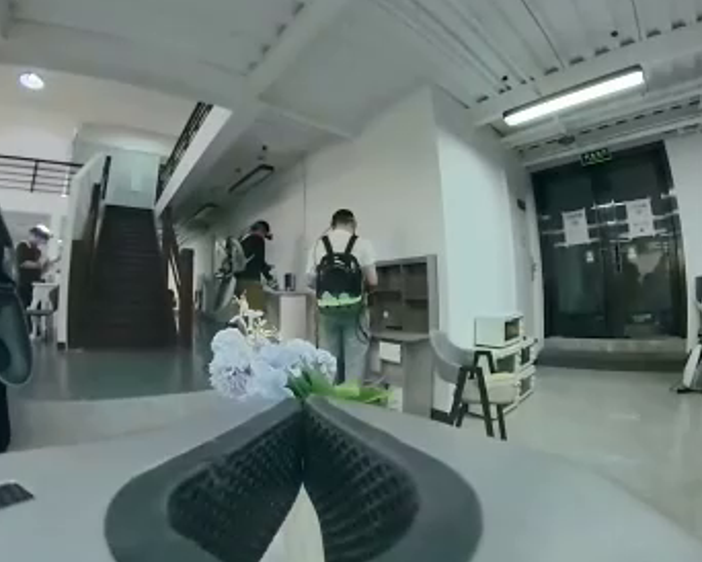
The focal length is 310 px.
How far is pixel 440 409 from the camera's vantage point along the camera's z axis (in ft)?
8.557

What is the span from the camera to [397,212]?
2.914m

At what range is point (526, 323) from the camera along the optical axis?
4046 millimetres

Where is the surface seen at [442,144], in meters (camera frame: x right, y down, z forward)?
(0.856, -1.209, 2.637)

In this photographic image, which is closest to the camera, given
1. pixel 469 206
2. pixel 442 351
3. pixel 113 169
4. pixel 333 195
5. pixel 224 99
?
pixel 442 351

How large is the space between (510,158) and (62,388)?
5486 millimetres

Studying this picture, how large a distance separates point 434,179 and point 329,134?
176.7 centimetres

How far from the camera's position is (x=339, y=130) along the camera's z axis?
315.0 cm

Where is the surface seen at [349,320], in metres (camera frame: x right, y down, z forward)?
(-0.005, 0.314, 2.439)

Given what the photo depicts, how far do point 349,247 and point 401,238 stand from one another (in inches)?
26.17

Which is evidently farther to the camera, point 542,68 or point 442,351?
point 542,68

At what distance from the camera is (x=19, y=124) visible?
12.660 ft

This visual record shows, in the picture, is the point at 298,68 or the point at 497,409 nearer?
the point at 497,409

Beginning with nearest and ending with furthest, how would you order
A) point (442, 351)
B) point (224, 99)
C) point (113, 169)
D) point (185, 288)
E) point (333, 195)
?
point (442, 351)
point (224, 99)
point (333, 195)
point (185, 288)
point (113, 169)

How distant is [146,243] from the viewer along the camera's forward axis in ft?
15.462

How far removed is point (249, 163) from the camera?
4.376 meters

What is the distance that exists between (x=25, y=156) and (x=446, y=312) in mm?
8301

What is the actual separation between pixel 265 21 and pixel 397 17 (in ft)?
3.264

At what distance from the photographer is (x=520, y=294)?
3.900m

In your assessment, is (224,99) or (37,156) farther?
(37,156)

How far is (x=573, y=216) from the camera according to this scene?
13.736ft

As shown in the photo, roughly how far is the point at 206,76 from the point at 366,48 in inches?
55.28

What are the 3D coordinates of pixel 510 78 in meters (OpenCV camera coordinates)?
(1.655, -1.936, 2.602)
